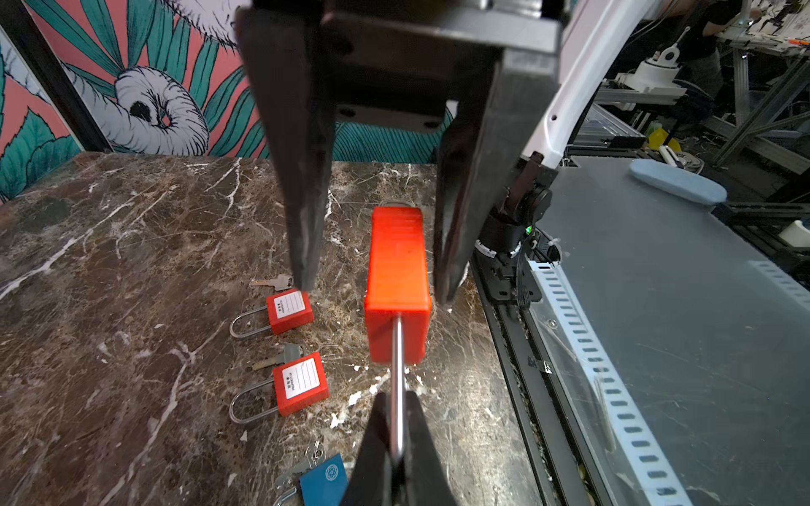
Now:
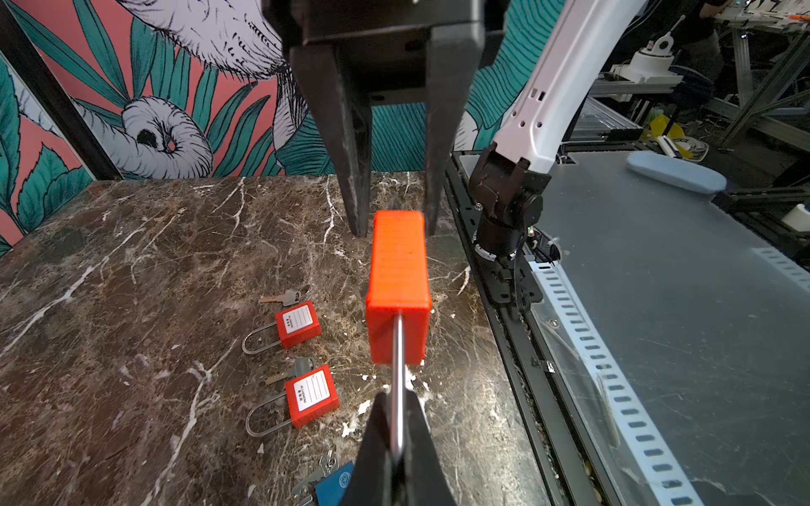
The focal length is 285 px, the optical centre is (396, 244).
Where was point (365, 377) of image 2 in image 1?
[357, 368]
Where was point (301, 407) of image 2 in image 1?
[289, 395]
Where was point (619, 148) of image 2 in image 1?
[621, 154]
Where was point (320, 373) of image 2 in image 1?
[311, 361]
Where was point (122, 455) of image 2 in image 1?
[95, 436]
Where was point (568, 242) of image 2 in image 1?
[569, 243]
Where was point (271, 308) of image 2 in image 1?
[261, 291]
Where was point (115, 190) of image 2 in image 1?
[104, 162]
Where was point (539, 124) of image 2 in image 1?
[554, 117]
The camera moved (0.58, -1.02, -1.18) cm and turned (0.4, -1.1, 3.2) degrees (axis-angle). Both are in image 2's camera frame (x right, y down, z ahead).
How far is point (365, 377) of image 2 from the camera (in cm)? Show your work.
In image 1: (357, 368)
Lens distortion: small
With the camera's turn undone = (357, 368) rotated by (-0.4, 1.1, -3.2) degrees = (369, 372)
Parallax in y = 372 - 377 = -5 px, too small to triangulate
Depth by eye ~ 31.3 cm
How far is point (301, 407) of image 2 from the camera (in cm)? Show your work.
In image 1: (289, 395)
Lens distortion: small, but non-square pixels can throw off triangulation
Depth by eye ~ 27.3 cm
